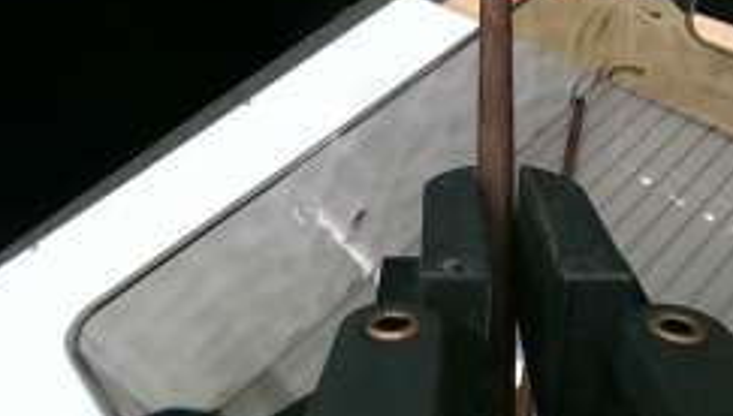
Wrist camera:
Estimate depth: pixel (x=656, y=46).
Roughly 288 mm.
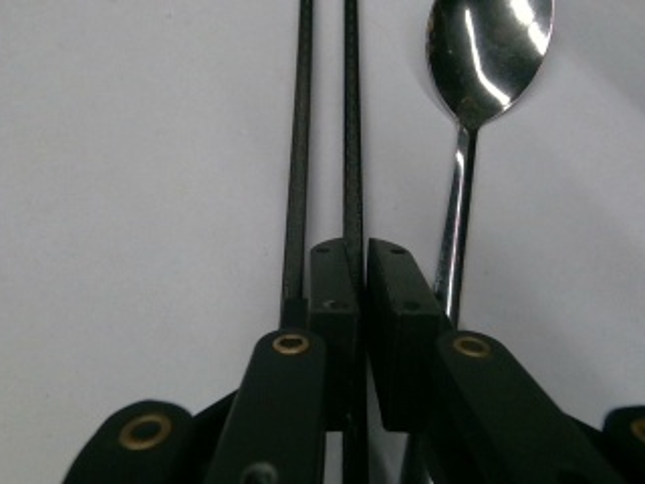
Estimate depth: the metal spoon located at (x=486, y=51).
Roughly 128 mm.
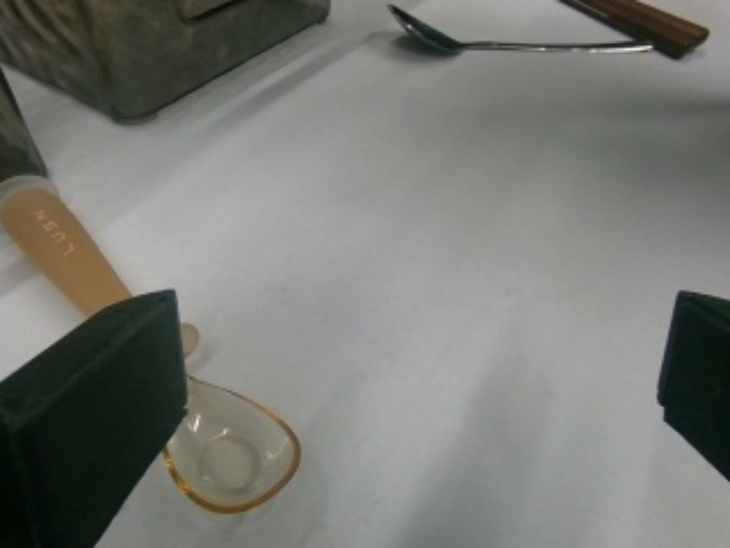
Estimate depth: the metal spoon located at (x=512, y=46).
Roughly 296 mm.
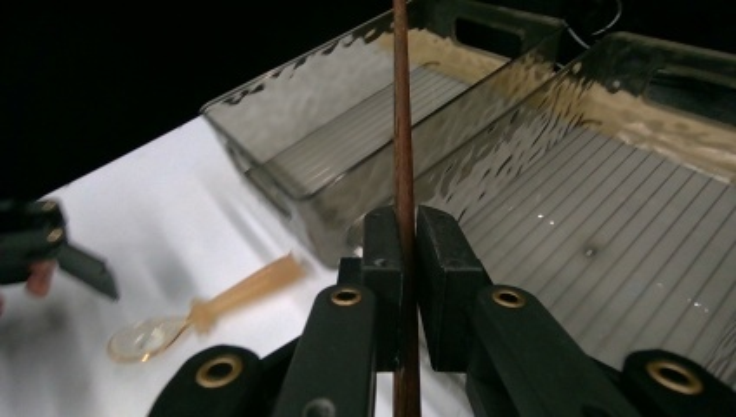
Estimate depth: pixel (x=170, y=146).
Roughly 408 mm.
